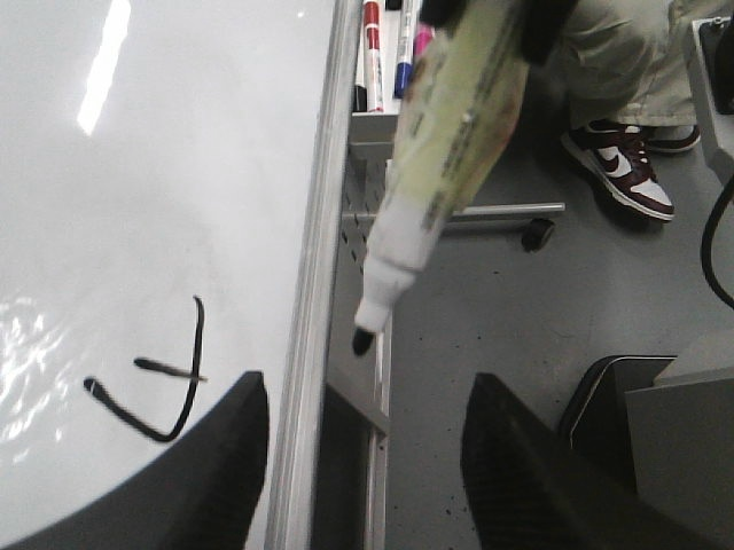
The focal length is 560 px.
left/right + up/down from the tool axis to the whiteboard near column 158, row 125
3.5 inches left, 1.4 inches up.

